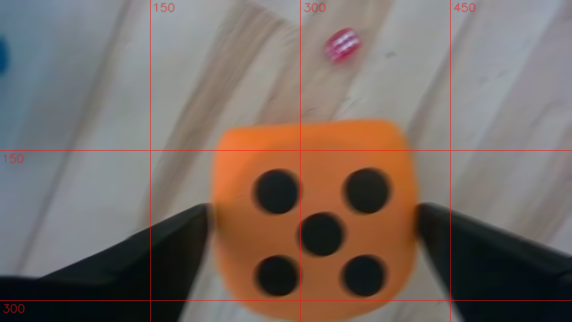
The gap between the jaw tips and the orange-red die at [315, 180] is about 1.4 cm.
